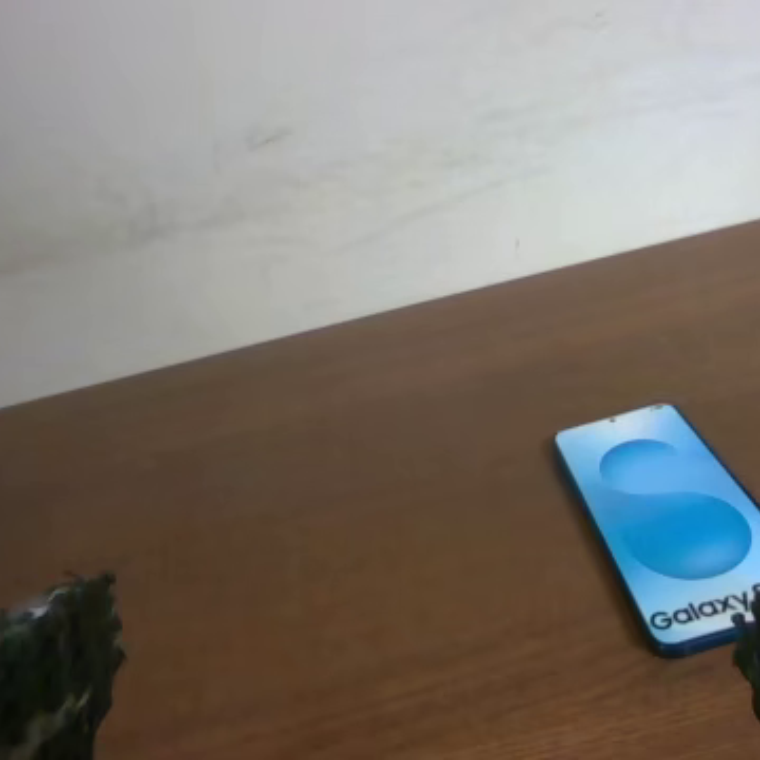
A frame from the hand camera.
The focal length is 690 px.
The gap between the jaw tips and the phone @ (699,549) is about 0.246 metres.
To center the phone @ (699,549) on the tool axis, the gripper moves 0.116 metres to the right and 0.132 metres down.
